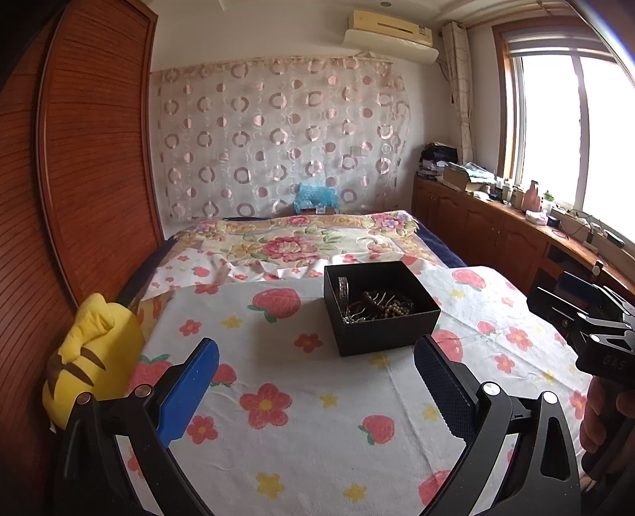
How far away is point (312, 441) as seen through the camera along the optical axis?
190 millimetres

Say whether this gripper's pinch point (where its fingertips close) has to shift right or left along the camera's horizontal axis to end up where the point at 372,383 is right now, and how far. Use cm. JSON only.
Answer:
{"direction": "right", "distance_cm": 6.3}

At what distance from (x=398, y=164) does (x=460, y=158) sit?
61.4 centimetres

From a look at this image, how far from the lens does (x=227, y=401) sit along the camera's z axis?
0.735 feet

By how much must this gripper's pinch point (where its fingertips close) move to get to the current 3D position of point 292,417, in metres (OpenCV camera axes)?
(-0.024, 0.114, 0.083)

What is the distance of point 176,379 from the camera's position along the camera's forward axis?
0.236 ft

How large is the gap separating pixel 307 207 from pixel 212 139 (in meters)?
1.03

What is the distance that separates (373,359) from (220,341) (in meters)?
0.20

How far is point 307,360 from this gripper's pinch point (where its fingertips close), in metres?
0.17

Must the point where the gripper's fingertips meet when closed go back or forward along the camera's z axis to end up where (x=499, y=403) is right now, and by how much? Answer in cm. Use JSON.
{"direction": "back", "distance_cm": 7.8}

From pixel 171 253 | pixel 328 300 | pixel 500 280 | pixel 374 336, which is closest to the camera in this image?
pixel 374 336

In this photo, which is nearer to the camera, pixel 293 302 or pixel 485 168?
pixel 293 302

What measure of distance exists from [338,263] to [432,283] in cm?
62.0

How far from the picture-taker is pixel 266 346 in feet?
0.98

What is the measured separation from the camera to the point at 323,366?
27.3cm

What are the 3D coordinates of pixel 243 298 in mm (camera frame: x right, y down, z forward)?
(-120, 47, 384)

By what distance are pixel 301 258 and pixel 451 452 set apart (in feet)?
3.20

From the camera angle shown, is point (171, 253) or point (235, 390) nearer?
point (235, 390)

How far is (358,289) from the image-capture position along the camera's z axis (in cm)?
37.4

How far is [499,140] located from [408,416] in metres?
2.19

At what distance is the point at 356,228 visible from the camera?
1398 millimetres

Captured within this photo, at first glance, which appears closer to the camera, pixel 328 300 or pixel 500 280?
pixel 328 300

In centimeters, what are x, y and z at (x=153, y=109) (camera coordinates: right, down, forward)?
(-143.5, -141.1, 143.3)

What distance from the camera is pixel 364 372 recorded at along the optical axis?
0.26 meters

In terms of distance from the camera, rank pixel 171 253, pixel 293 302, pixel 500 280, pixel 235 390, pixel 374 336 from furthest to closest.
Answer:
pixel 171 253, pixel 500 280, pixel 293 302, pixel 374 336, pixel 235 390

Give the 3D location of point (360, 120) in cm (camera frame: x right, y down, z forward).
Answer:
(38.0, -130.0, 182.3)

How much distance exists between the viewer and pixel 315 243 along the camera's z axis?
123.8 centimetres
